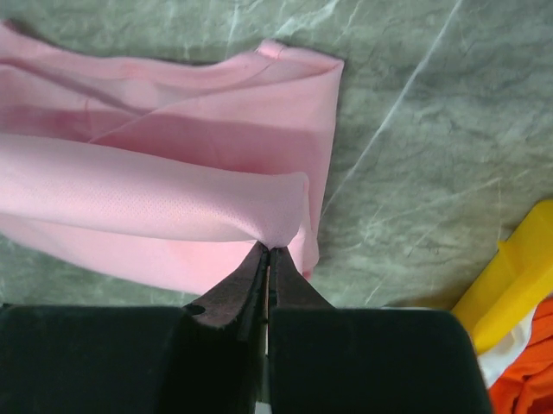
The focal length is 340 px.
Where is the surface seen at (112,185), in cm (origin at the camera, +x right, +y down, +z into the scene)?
(-8.1, -1.0, 16.0)

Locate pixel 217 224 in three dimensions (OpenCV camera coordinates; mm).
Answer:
(-28, 8, 144)

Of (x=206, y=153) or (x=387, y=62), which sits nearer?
(x=387, y=62)

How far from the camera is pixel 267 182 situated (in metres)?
0.149

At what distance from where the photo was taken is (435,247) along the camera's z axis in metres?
0.259

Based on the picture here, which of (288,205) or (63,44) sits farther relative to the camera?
(63,44)

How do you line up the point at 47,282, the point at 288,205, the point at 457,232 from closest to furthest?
the point at 288,205, the point at 457,232, the point at 47,282

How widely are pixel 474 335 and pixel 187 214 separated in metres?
0.203

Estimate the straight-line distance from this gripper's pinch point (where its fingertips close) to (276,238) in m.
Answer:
0.018

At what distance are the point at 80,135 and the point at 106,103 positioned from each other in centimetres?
3.5

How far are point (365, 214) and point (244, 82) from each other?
126mm

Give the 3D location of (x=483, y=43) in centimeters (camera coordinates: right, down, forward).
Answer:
(10.4, -8.4, 17.5)

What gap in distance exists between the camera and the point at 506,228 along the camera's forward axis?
0.236 m

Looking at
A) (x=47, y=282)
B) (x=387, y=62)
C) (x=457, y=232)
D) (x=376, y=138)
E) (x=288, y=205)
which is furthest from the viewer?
(x=47, y=282)

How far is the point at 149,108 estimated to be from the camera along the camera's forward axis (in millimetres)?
228

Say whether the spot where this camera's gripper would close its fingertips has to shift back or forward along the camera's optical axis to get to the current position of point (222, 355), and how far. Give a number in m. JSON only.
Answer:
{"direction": "back", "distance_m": 0.099}

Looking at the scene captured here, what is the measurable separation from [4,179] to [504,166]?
28.9 cm

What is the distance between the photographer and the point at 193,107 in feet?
0.719

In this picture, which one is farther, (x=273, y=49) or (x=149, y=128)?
(x=149, y=128)

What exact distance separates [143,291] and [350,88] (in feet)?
1.009

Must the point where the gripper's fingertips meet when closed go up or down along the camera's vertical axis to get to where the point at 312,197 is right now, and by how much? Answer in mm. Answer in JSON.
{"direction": "up", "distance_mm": 24}

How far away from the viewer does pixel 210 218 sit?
0.474ft

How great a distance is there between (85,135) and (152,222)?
13.4cm

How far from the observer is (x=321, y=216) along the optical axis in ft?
0.862

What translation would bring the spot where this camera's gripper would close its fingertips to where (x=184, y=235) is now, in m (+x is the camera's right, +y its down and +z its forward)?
(-0.040, -0.004, 0.007)

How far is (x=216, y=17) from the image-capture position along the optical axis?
19.2 centimetres

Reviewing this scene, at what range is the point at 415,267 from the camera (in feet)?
0.901
